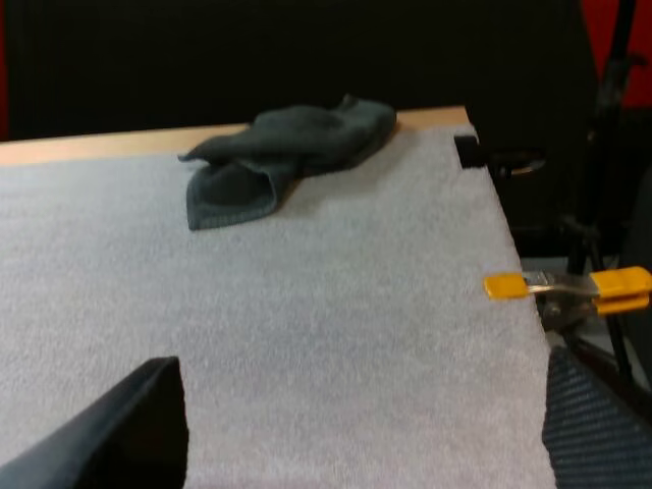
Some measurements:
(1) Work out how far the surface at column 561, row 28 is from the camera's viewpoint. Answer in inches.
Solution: 44
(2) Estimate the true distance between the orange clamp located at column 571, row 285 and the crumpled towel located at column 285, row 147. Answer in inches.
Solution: 13
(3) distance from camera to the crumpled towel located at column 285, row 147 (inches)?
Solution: 27
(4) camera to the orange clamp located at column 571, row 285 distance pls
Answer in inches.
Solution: 22
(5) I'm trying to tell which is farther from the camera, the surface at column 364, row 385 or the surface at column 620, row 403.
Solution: surface at column 364, row 385
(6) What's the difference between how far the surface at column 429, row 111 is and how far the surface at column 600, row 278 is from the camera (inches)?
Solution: 10
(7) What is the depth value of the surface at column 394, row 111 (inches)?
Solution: 30
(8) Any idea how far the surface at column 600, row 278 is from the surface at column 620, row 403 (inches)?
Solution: 21
